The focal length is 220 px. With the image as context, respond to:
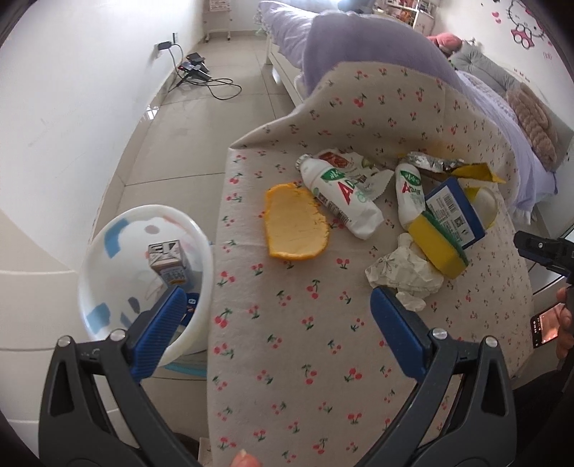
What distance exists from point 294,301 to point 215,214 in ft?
1.575

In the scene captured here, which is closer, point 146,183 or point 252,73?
point 146,183

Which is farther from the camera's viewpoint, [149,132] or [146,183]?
[149,132]

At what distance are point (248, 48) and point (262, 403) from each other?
2422 mm

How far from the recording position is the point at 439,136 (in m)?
0.226

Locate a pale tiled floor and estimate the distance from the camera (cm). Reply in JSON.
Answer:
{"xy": [201, 122], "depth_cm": 85.9}

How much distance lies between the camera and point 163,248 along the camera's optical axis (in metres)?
0.277

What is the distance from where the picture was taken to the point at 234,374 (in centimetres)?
15.2

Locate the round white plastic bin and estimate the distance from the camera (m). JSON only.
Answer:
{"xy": [144, 277], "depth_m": 0.315}

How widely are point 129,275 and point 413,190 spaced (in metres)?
0.429

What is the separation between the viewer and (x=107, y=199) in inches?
20.90

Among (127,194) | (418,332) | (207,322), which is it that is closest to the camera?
(418,332)

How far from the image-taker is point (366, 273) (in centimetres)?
19.6

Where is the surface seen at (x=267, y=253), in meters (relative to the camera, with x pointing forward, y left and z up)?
(0.213, 0.010, -0.027)

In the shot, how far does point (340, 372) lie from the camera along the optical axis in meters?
0.160

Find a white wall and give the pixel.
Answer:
(72,119)

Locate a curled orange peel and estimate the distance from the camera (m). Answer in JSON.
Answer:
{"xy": [296, 226], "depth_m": 0.211}

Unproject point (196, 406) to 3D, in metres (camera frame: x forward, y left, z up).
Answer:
(0.347, 0.183, -0.404)

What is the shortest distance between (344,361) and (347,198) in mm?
160

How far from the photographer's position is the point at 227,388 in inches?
5.70

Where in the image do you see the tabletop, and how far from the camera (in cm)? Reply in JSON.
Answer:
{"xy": [298, 359], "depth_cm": 16.5}

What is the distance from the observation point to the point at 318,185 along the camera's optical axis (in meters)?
0.233

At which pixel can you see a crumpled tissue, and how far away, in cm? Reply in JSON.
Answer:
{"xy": [404, 269], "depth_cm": 17.7}
